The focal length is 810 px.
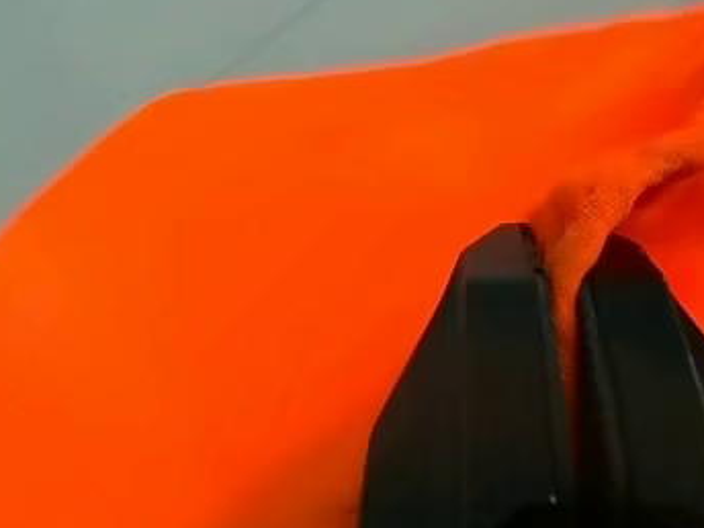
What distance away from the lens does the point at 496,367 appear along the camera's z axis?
6.6 cm

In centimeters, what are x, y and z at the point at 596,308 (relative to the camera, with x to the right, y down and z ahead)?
(2.2, 0.4, 7.0)

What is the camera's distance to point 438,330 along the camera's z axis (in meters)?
0.072

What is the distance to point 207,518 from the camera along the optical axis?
0.397 feet

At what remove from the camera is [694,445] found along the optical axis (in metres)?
0.060

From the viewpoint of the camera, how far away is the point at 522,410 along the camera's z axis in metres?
0.063

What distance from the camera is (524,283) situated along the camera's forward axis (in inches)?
2.87

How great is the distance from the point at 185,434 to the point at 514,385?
79 millimetres

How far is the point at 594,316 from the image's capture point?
70 millimetres

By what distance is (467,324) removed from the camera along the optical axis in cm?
7.0

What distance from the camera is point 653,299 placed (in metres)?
0.071

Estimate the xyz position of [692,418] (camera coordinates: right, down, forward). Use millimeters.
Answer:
(27, 12, 62)

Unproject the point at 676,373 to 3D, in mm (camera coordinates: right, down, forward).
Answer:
(27, 9, 65)
